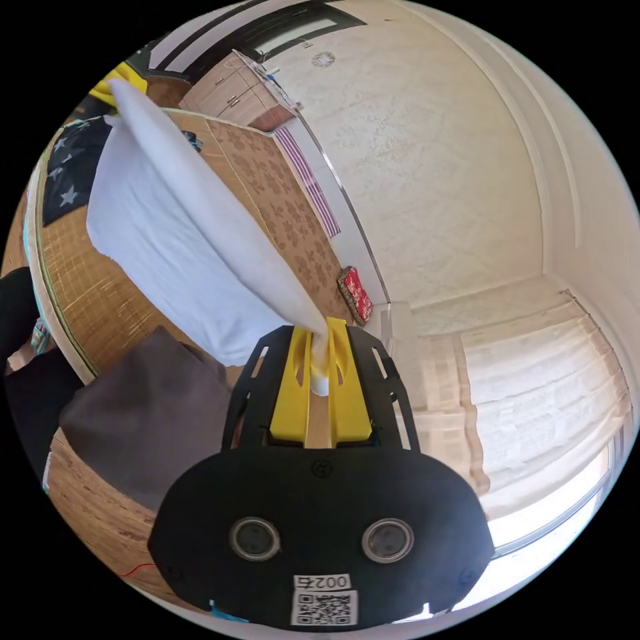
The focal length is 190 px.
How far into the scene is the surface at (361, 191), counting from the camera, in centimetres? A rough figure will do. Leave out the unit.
149

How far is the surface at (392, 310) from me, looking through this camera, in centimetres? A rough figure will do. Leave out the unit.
205

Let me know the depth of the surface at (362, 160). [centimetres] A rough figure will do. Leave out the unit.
130

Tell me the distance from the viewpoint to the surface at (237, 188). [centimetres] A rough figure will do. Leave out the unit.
76

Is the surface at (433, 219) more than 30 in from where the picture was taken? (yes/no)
Yes

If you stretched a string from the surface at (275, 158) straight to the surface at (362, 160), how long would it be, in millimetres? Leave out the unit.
776

